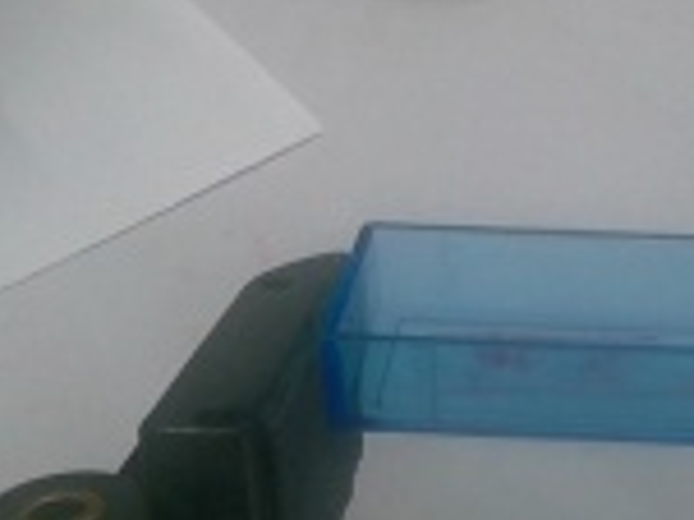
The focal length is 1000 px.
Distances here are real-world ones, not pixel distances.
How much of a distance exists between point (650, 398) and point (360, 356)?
0.022m

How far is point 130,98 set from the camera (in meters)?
0.197

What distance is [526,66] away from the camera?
0.700ft

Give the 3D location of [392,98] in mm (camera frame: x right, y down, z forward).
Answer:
(10, -32, 204)

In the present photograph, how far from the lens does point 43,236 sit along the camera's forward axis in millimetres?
175

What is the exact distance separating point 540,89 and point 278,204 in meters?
0.064

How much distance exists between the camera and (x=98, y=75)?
0.201 metres

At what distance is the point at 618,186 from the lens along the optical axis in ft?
0.635

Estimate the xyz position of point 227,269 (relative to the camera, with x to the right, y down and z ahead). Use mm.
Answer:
(-19, 2, 174)

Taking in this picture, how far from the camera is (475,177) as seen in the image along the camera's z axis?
0.629 ft

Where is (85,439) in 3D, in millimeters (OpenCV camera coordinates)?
(-37, 26, 152)

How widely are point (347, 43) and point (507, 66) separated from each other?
0.034m

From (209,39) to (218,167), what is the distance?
0.116 feet

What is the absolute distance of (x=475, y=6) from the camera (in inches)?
8.85

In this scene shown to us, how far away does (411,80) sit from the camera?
208mm

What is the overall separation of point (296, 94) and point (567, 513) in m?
0.098

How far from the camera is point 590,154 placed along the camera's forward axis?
19.9 cm
